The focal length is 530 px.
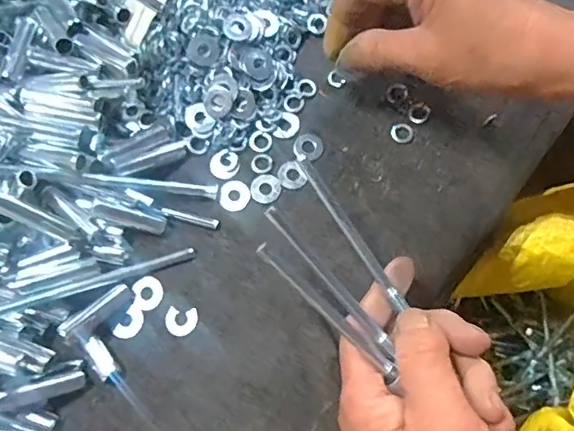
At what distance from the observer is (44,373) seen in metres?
0.283

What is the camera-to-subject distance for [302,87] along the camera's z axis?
0.345 m

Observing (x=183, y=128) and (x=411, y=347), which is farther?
(x=183, y=128)

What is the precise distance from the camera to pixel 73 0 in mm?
340

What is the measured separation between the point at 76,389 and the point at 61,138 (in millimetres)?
140

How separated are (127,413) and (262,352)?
79 millimetres

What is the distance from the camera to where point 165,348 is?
29.5 cm

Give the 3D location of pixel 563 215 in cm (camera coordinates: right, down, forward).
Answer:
(20.9, 0.0, 39.8)

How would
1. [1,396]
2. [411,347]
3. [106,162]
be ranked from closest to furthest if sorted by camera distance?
[411,347]
[1,396]
[106,162]

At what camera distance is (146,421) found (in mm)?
281

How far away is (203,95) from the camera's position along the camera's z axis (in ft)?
1.083

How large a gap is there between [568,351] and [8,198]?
505mm

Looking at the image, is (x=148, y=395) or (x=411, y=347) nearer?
(x=411, y=347)

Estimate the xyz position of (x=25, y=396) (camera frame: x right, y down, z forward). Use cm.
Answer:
(-13.6, 9.4, 27.5)

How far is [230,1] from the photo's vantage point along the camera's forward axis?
347mm

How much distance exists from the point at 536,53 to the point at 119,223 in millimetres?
235

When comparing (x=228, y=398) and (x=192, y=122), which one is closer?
(x=228, y=398)

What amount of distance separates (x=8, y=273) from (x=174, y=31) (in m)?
0.175

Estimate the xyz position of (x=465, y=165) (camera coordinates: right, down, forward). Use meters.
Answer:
(0.108, -0.030, 0.319)

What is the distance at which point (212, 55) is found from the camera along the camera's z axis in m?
0.330

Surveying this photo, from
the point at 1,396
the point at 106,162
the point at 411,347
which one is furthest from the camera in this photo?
the point at 106,162

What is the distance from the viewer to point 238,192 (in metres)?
0.324

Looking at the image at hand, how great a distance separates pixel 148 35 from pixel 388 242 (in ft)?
0.650
